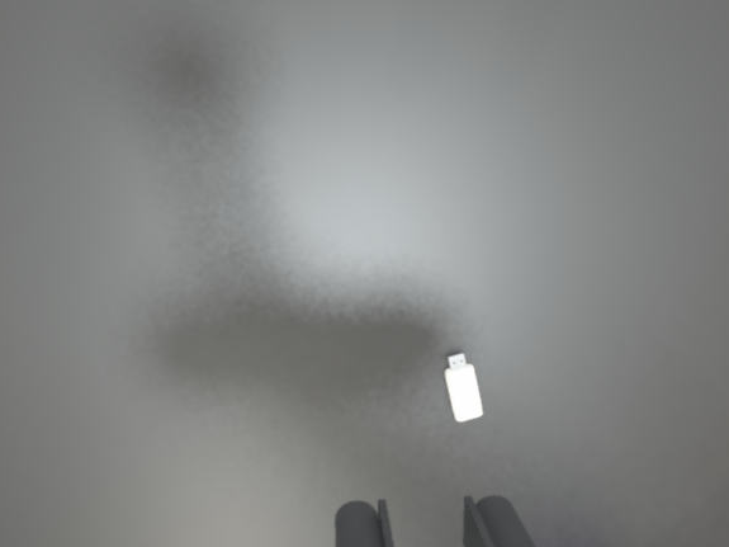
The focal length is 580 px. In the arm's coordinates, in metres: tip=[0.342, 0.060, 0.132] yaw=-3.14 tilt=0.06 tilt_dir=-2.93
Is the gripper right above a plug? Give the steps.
Plug: pixel (463, 387)
Spot straight below the gripper: (367, 376)
Gap right in the picture ≈ 0.045 m
Gap up in the picture ≈ -0.006 m
Picture right, in the arm's axes = (cos(yaw), sin(yaw)) = (cos(-3.14), sin(-3.14)) = (-1.000, -0.002)
Picture up, in the arm's axes = (-sin(yaw), cos(yaw)) = (0.002, -1.000)
Move = gap right × picture right + gap up × picture up = 0.045 × (-1.000, -0.002) + (-0.006) × (0.002, -1.000) = (-0.045, 0.006) m
Goal = tip + move = (0.342, 0.060) + (-0.045, 0.006) = (0.297, 0.066) m
Distance to move = √((-0.045)² + 0.006²) = 0.045 m
Lined up (within 0.02 m)? 0.045 ≥ 0.02, so no
